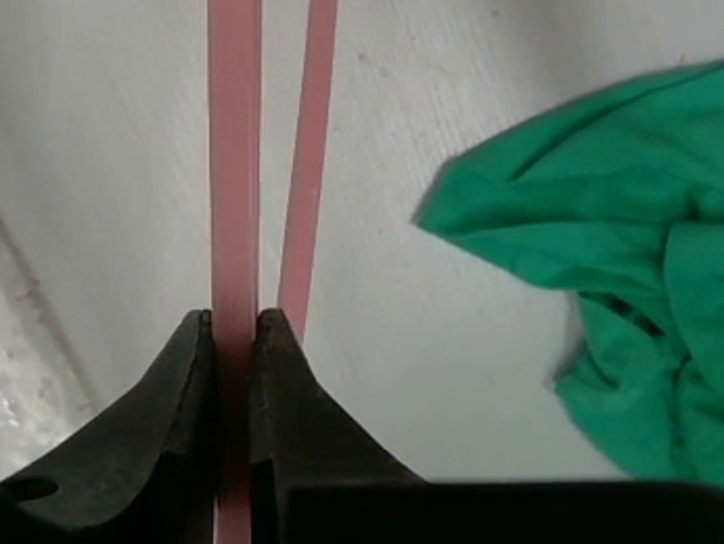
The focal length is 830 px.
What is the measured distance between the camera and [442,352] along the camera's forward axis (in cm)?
40.8

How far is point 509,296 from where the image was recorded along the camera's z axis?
16.03 inches

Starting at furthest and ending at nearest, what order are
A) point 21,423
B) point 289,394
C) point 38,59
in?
point 21,423 > point 38,59 > point 289,394

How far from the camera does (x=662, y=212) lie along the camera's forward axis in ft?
1.327

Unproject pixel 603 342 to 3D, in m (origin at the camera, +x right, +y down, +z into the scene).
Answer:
(0.111, 0.032, 0.401)

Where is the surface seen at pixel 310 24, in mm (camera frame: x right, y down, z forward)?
(-22, -107, 352)

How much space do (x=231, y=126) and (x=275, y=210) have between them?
0.818 ft

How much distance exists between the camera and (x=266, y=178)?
0.368 metres

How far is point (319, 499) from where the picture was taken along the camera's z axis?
0.034 m

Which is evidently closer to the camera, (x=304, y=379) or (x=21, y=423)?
(x=304, y=379)

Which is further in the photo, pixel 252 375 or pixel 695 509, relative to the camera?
pixel 252 375

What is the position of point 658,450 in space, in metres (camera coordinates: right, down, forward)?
(0.146, 0.088, 0.433)

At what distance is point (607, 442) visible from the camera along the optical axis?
1.415ft

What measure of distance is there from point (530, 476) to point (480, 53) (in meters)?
0.212

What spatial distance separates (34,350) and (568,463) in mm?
269

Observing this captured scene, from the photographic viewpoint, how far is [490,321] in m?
0.409

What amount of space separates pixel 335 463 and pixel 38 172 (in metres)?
0.304

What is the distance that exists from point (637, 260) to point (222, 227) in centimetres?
30.8

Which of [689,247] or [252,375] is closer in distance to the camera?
[252,375]

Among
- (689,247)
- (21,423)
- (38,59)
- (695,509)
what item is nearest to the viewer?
(695,509)

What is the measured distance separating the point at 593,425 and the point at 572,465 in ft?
0.085

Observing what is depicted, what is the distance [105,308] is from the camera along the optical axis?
36.7cm

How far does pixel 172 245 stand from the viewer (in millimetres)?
367
